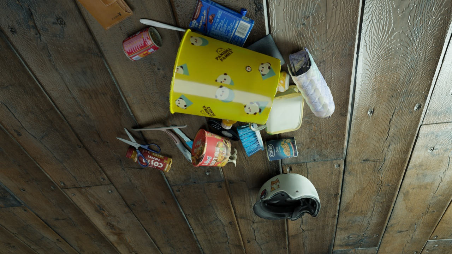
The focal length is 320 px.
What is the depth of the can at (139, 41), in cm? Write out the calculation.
Edge pixels: (124, 52), (159, 34)
True size across the view: about 11.1 cm
Apparent size = sqrt((159 - 124)^2 + (52 - 34)^2) = 39 px
Distance = focal length * true size / apparent size = 320 * 11.1 / 39 = 91.1 cm
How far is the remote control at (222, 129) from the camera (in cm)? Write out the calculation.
Edge pixels: (209, 119), (239, 139)
True size across the view: about 13.0 cm
Apparent size = sqrt((239 - 209)^2 + (139 - 119)^2) = 36 px
Distance = focal length * true size / apparent size = 320 * 13.0 / 36 = 115.6 cm
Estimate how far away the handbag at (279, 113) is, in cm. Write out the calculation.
Edge pixels: (293, 84), (255, 130)
True size across the view: about 19.4 cm
Apparent size = sqrt((293 - 255)^2 + (130 - 84)^2) = 60 px
Distance = focal length * true size / apparent size = 320 * 19.4 / 60 = 103.5 cm
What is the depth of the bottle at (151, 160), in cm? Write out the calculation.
Edge pixels: (126, 152), (170, 166)
True size across the view: about 18.2 cm
Apparent size = sqrt((170 - 126)^2 + (166 - 152)^2) = 46 px
Distance = focal length * true size / apparent size = 320 * 18.2 / 46 = 126.6 cm
